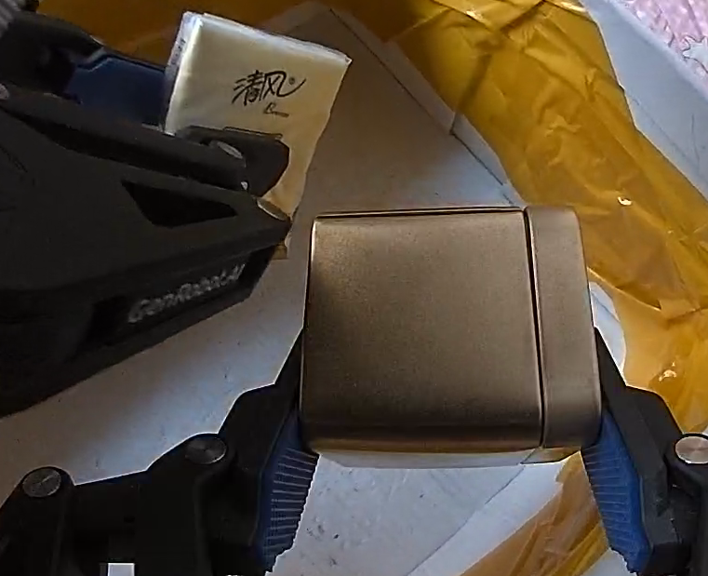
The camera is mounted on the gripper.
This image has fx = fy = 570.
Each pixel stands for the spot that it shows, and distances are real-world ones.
The vector from the spot at 595,89 to the spot at 487,452 has a length of 11.7 centimetres.
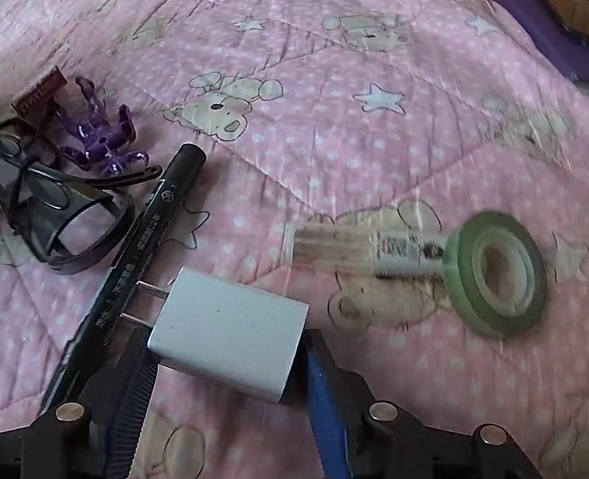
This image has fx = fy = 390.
The vector from the spot at 519,257 to the spot at 35,109 has a length of 26.6 centimetres.
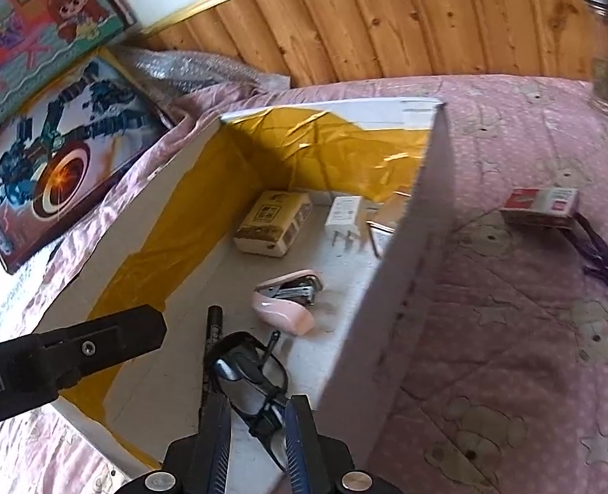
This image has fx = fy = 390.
The vector from the spot at 559,380 to the spot at 444,7 has a length of 52.4 centimetres.
